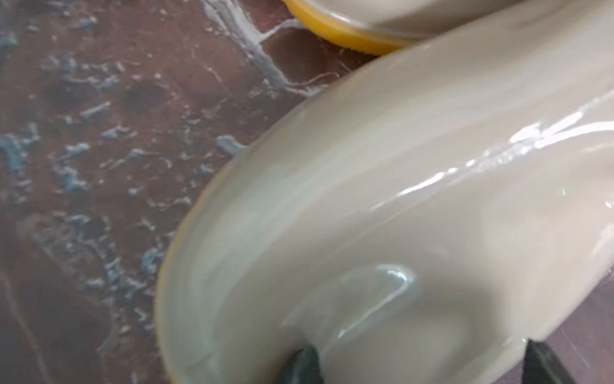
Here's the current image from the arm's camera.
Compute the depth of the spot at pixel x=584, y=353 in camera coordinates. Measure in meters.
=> Close to 0.146m.
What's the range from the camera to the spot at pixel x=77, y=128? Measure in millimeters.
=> Roughly 140mm.
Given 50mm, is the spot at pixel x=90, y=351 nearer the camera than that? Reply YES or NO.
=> NO
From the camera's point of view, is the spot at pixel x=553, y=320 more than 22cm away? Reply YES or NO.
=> NO
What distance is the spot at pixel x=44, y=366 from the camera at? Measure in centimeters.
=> Roughly 13.1cm.
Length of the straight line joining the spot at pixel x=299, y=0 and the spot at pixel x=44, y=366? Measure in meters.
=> Best guess: 0.104m.
